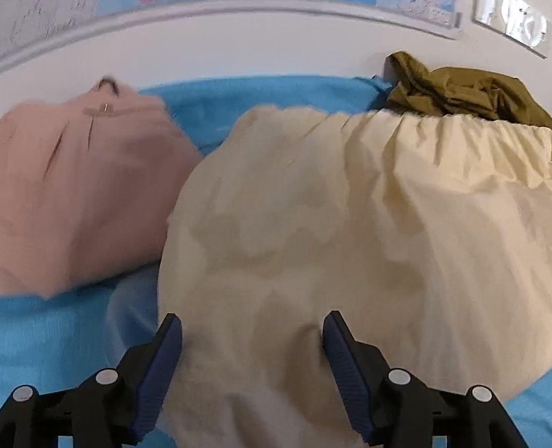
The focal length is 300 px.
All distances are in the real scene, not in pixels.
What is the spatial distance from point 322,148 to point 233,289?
11.6 centimetres

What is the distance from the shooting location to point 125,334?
0.546ft

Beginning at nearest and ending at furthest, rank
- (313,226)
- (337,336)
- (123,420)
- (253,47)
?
(123,420) → (337,336) → (313,226) → (253,47)

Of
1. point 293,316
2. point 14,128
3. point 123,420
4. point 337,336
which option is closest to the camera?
point 123,420

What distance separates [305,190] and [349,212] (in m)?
0.029

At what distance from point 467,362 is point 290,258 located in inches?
4.04

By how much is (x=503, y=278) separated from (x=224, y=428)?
0.533 feet

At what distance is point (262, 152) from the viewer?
196mm

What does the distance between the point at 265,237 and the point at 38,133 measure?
0.239 m

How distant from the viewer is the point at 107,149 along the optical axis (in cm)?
21.0

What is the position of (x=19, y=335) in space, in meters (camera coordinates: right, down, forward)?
(-0.187, 0.080, 0.150)

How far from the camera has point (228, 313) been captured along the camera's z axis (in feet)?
0.408

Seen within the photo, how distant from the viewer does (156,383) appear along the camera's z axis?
79 millimetres

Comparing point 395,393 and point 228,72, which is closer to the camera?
point 395,393

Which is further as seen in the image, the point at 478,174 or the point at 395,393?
the point at 478,174

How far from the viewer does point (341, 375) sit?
0.298 ft

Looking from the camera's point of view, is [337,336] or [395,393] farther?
[337,336]

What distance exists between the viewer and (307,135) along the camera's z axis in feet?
0.675

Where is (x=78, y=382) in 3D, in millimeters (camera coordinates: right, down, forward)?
(-122, 98, 139)

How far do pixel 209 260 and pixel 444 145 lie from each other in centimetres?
20.6

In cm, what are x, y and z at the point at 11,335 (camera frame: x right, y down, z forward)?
(-19.6, 8.1, 14.8)

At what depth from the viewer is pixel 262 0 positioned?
11.21 inches

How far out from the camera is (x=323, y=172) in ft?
0.601
